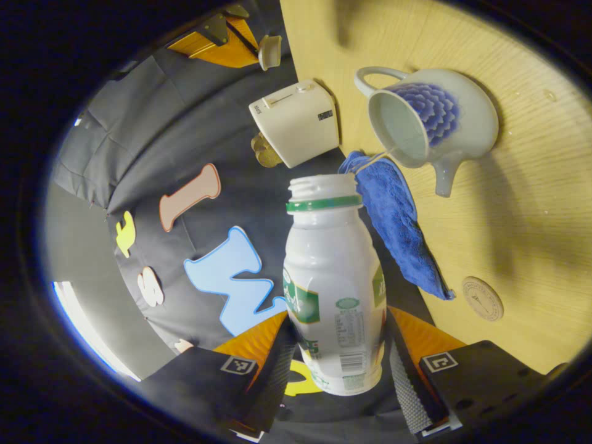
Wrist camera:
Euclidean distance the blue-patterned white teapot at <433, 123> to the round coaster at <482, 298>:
303 mm
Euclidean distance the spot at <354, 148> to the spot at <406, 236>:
256 mm
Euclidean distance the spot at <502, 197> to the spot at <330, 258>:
166 mm
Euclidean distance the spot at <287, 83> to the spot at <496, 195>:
762 mm
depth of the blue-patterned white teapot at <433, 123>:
69 mm
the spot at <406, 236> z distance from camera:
332 mm
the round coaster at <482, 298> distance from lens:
174 mm
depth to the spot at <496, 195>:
106 mm
